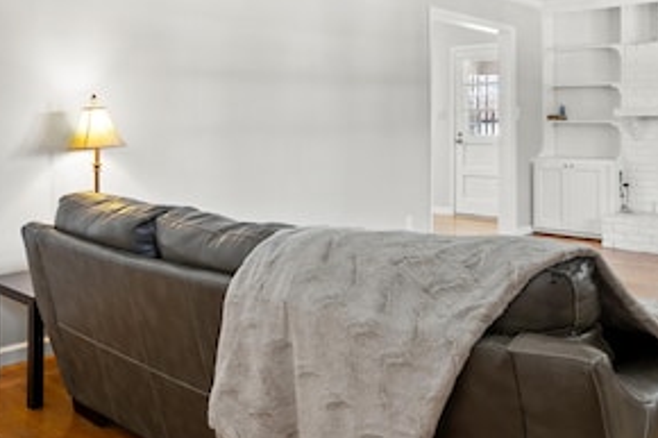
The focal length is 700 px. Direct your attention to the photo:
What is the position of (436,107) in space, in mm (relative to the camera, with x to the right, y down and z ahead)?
(1359, -1418, 8630)

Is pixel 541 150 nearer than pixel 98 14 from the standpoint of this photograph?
No

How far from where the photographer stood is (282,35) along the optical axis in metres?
4.58

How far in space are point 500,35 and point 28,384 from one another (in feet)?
18.3

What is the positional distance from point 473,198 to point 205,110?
199 inches

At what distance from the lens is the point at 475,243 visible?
1495mm

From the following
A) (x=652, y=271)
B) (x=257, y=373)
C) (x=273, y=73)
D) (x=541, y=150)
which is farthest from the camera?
(x=541, y=150)

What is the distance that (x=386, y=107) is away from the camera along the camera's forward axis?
214 inches

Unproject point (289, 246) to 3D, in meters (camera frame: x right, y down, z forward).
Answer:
(-0.10, 0.06, 1.74)

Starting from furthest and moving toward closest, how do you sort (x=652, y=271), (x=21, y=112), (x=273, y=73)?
1. (x=652, y=271)
2. (x=273, y=73)
3. (x=21, y=112)

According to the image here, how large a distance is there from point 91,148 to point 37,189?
329 mm

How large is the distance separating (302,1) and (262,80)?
2.25 feet

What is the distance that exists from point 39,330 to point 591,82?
6.03 m

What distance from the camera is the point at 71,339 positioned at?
2666mm

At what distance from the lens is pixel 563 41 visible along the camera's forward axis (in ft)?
23.7

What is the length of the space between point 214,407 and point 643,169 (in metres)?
6.08

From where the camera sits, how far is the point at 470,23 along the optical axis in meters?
6.28

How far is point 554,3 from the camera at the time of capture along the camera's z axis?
279 inches

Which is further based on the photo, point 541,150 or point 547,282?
point 541,150

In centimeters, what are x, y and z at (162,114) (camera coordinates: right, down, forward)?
(-94, -61, 395)

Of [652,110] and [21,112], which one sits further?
[652,110]

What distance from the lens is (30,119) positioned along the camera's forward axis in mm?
3403

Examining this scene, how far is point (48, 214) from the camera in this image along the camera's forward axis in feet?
11.6
